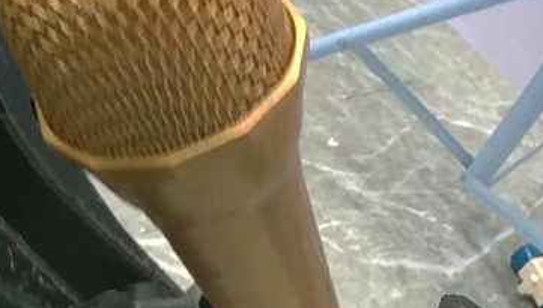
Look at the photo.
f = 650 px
- How far is point <364, 245> from where the picture was taken? A rough figure will do.
- 48 cm.
- Which one is more distant from the lens: point <372, 167> or point <488, 63>?
- Point <488, 63>.
- Is distance camera to point <140, 77> smaller than 6.3 cm? True or false?
- False.
- Give me the range from the camera to point <72, 158>. A rough figure will do.
- 11 cm.
- From where this photo was taken, how far away is point <47, 293>? A rough figure will do.
- 16 cm.
- Camera-to-point <188, 229> range? A rough figure will do.
- 13 cm.
- What's the distance between point <488, 63> and point <72, 158>? A rough figure will do.
- 68 cm.
